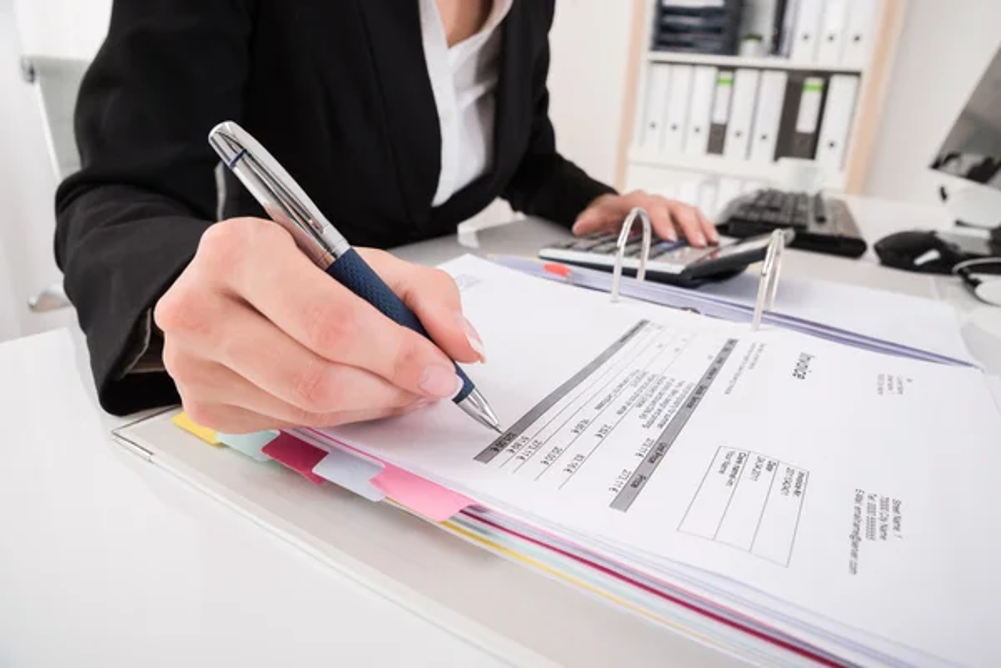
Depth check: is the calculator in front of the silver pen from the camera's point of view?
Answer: no
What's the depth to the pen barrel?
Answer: 26.0 centimetres
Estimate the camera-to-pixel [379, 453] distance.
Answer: 26.5 centimetres
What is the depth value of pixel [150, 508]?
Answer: 26.6 centimetres
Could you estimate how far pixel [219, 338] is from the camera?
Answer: 24.9 centimetres
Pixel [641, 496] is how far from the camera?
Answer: 24.5 centimetres
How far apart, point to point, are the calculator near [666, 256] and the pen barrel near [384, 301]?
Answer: 27.8 centimetres
